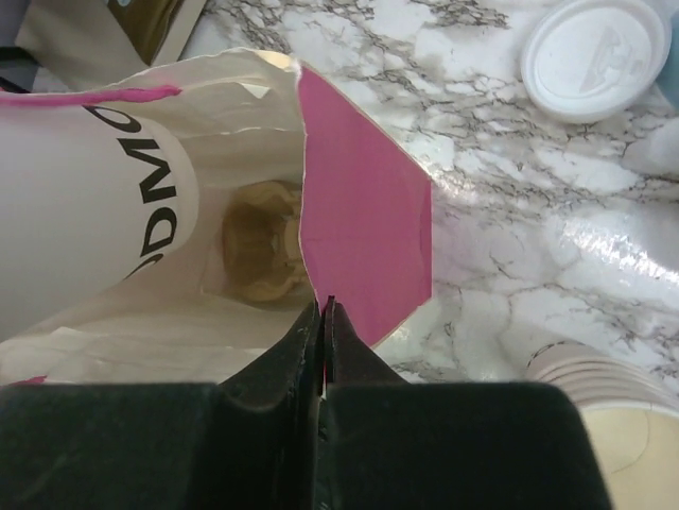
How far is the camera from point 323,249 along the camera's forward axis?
14.3cm

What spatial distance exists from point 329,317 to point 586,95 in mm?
295

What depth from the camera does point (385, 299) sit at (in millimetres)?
215

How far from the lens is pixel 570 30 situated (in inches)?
12.35

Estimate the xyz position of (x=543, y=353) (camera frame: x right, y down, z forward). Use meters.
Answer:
(0.161, 0.076, 0.330)

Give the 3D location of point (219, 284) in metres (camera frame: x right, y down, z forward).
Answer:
(-0.114, 0.025, 0.384)

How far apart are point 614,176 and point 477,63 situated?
14.6 centimetres

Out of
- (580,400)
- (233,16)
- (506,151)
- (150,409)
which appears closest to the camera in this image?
(150,409)

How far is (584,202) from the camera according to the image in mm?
331

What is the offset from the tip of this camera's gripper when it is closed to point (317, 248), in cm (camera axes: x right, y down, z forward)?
(-0.2, -2.3, -1.0)

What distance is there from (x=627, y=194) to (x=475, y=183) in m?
0.114

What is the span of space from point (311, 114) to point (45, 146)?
0.256 feet

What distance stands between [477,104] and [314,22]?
0.184 metres

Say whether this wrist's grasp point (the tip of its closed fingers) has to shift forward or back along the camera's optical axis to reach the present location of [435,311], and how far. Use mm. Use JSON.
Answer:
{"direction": "forward", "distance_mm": 225}

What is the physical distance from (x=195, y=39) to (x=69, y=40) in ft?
0.569

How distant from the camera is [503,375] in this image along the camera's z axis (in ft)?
1.164

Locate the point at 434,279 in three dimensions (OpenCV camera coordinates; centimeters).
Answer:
(8.2, 2.0, 37.3)

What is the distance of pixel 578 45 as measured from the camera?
311 mm

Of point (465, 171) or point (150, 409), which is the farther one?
point (465, 171)

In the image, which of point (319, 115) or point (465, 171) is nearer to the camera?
point (319, 115)

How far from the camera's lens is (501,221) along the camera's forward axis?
0.353m

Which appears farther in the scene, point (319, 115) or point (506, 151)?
point (506, 151)

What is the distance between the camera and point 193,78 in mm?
143

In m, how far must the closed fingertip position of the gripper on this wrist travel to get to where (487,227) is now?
0.250

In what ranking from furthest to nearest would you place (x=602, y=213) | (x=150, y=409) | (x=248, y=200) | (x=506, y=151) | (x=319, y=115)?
(x=248, y=200) > (x=506, y=151) > (x=602, y=213) > (x=319, y=115) > (x=150, y=409)

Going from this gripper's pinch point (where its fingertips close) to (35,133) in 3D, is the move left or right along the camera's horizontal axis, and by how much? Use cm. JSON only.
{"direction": "left", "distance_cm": 8.1}

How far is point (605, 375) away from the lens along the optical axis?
0.197 metres
